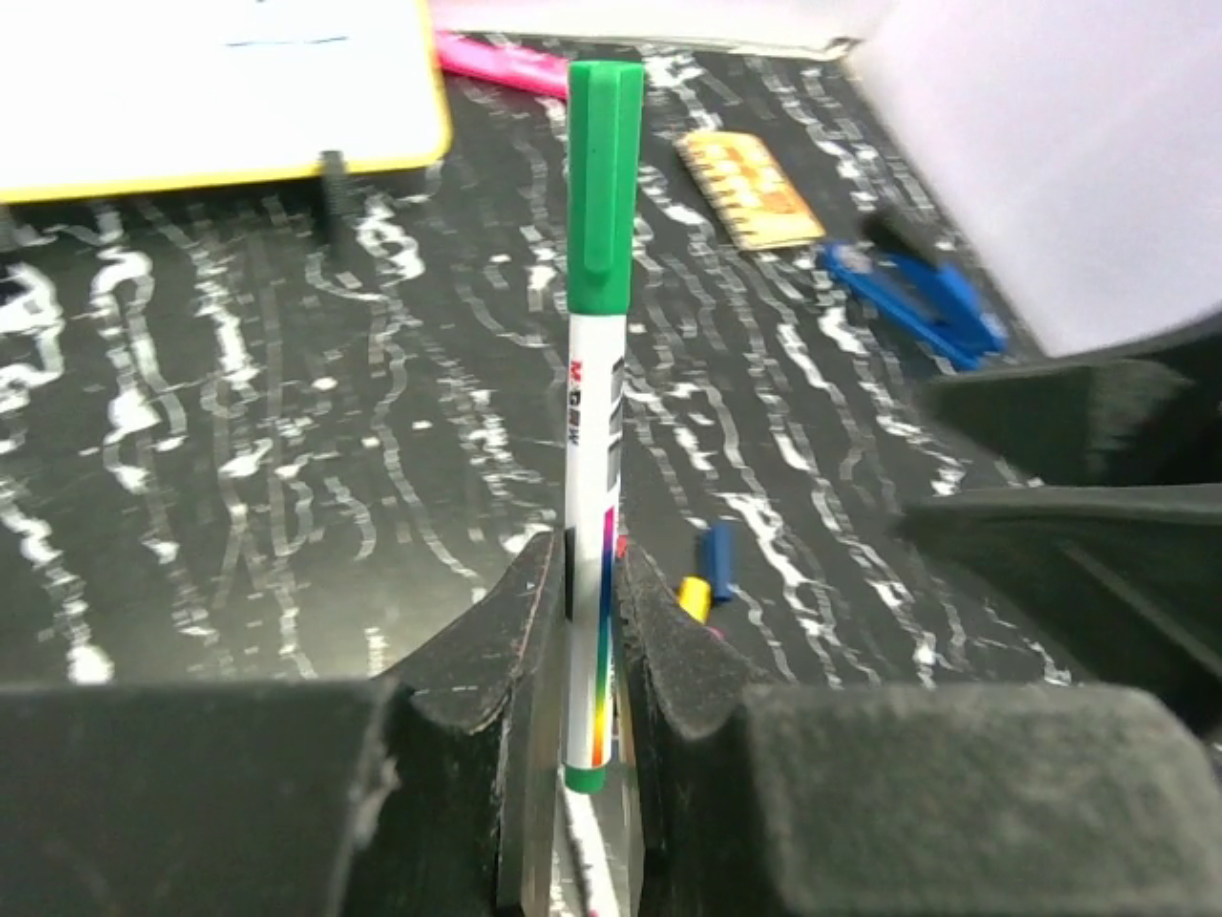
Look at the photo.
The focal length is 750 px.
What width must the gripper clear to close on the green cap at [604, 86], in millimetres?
11 mm
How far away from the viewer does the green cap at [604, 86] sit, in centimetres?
11 cm
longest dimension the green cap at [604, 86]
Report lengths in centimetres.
4 cm
